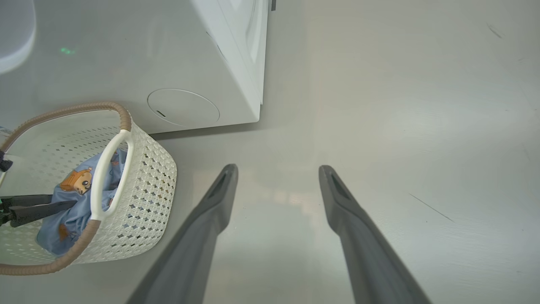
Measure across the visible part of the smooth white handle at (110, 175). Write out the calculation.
Physical span ≈ 11.4 cm
Endpoints: (96, 219), (125, 130)
Span in the image = sqrt((125 - 96)^2 + (219 - 130)^2) = 94 px
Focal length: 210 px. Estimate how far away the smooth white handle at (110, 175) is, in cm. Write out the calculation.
Depth = focal length * physical span / span in the image = 210 * 11.4 / 94 = 25.5 cm
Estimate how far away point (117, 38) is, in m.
0.228
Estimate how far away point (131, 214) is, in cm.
28.3
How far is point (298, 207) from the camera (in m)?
0.338
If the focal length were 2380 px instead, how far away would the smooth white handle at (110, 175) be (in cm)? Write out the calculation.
Depth = focal length * physical span / span in the image = 2380 * 11.4 / 94 = 288.6 cm
